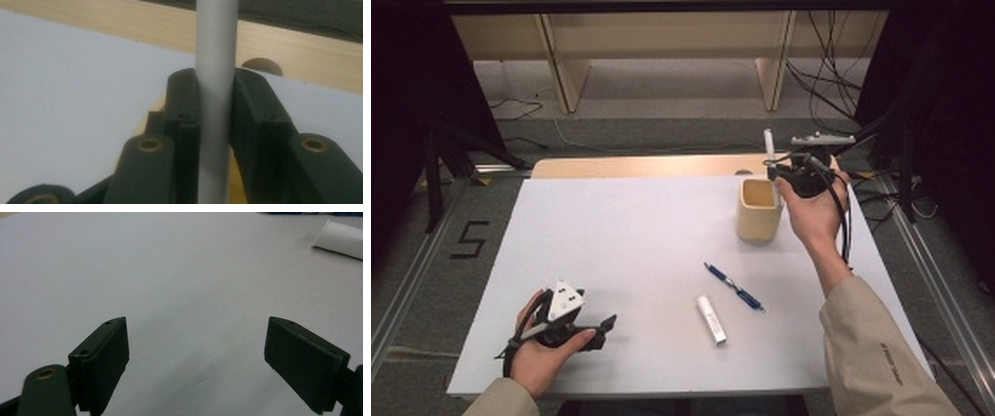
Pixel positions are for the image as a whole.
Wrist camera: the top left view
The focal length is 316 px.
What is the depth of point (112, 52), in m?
0.38
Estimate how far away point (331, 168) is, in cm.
6.1
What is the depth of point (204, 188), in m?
0.10
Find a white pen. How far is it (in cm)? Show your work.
Position in the image: (216, 43)
Endpoints: (195, 71), (233, 72)
Size in pixels = √((233 - 195)² + (72 - 71)²) = 38 px
Real size ≈ 1.1 cm
Distance from the camera = focal length × real size / size in pixels = 316 × 1.1 / 38 = 9.1 cm
